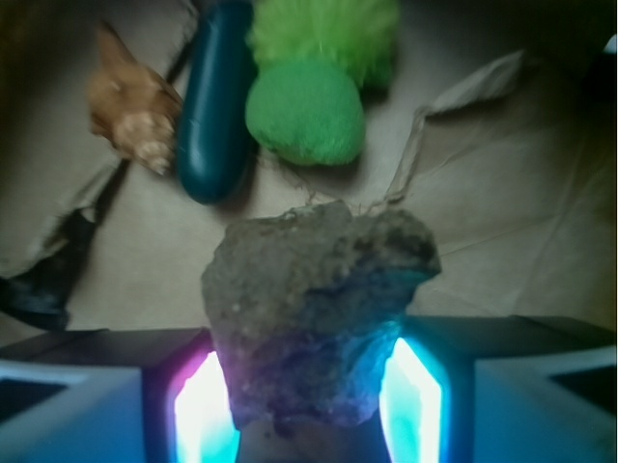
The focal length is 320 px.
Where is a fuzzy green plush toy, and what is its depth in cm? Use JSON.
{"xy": [309, 86], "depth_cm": 8.5}
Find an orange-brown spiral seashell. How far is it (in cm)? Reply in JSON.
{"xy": [131, 100], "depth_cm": 10.1}
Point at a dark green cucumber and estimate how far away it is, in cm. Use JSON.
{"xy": [213, 100], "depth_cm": 10.2}
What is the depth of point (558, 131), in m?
0.09
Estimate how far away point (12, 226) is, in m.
0.14
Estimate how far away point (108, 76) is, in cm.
10.0
